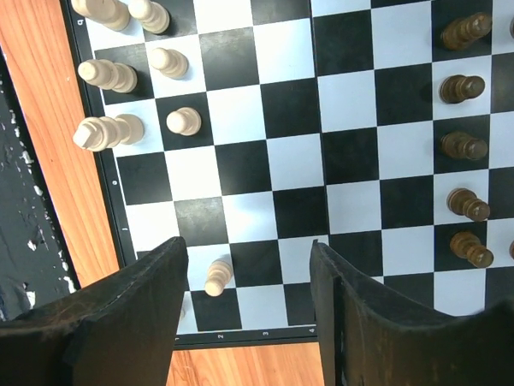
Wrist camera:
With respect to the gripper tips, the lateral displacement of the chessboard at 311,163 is 3.6 cm to the right.
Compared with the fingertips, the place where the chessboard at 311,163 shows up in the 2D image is higher.
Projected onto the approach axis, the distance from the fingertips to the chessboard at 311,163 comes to 7.8 cm.
